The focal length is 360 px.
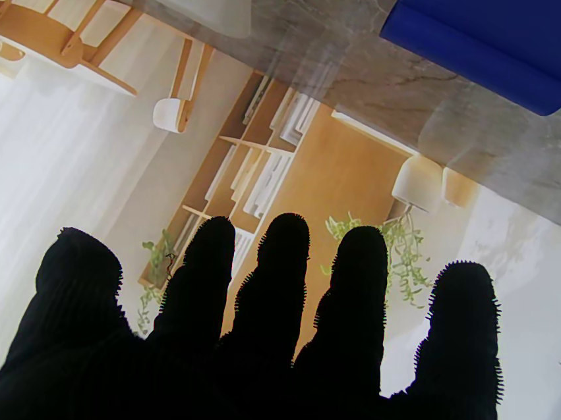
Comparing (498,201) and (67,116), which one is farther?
(498,201)

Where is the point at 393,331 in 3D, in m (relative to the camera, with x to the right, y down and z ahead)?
(0.160, 0.174, 0.530)

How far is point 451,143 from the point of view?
44.7 cm

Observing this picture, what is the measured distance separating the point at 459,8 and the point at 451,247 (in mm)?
409

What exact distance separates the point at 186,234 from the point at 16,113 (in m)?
0.29

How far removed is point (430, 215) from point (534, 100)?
1.104 feet

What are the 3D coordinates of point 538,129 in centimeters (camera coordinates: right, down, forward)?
(21.1, -6.6, 31.7)

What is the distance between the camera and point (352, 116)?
0.53 metres

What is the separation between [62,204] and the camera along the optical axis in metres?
0.45

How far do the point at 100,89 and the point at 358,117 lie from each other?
1.192 feet

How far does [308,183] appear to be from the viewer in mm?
519

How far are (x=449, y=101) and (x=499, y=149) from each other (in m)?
0.10

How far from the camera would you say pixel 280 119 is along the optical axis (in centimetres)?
52.3

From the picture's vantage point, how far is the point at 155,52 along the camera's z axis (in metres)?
0.51

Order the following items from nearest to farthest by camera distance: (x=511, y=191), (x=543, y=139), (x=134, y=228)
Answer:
(x=543, y=139), (x=134, y=228), (x=511, y=191)

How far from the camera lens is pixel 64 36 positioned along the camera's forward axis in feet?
1.59

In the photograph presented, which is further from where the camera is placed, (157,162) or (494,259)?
(494,259)

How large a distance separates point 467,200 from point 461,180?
30 millimetres

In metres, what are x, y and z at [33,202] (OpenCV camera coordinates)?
(-0.327, -0.010, 0.447)

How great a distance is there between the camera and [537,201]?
51.2cm

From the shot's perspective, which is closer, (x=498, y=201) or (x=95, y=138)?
(x=95, y=138)

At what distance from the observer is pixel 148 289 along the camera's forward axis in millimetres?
458

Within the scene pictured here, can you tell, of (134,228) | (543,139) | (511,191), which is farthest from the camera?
(511,191)
